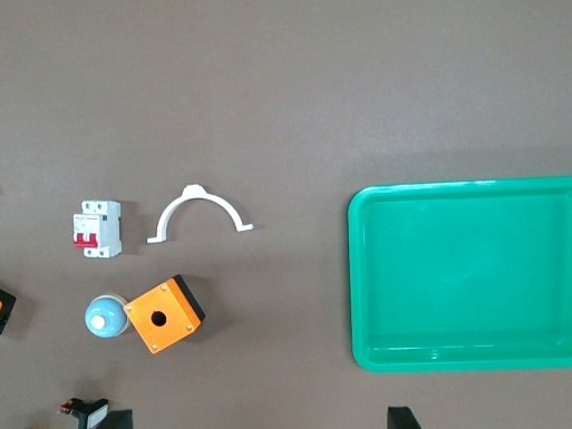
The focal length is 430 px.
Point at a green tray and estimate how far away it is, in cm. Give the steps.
Location: (476, 273)
Edges: (475, 181), (481, 369)
Apparent span = √((481 − 475)² + (369 − 181)²) = 188 px
Physical span ≈ 26.3 cm
Distance from the camera = focal length × physical span / apparent span = 430 × 26.3 / 188 = 60.2 cm
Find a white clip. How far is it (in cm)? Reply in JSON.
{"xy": [193, 191], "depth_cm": 60.2}
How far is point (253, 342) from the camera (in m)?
0.649
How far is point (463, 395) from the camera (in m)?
0.640
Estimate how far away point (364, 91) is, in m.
0.579
